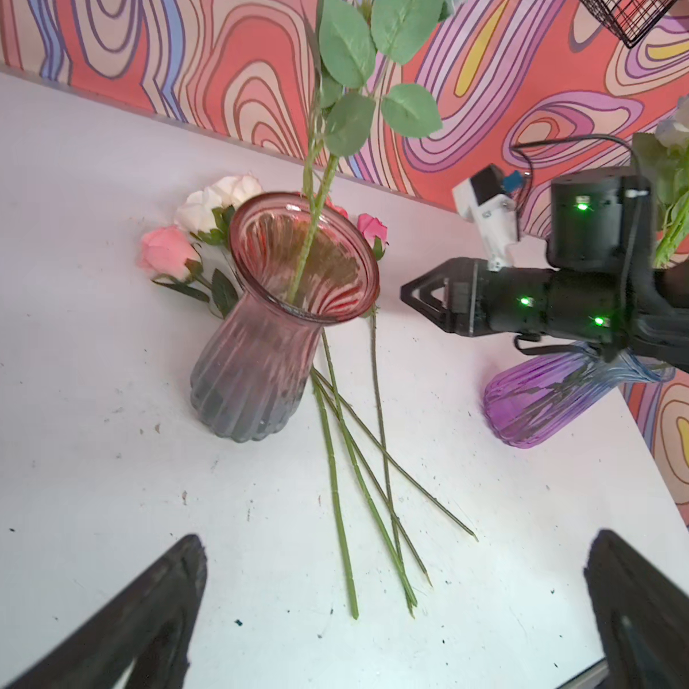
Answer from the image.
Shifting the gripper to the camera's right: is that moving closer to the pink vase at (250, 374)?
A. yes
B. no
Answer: B.
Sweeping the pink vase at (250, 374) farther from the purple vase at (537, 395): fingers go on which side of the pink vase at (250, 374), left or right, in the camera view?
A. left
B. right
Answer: B.
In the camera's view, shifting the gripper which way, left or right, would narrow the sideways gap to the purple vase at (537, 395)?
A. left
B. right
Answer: B.
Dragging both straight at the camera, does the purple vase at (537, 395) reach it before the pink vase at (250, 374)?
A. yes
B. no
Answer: B.
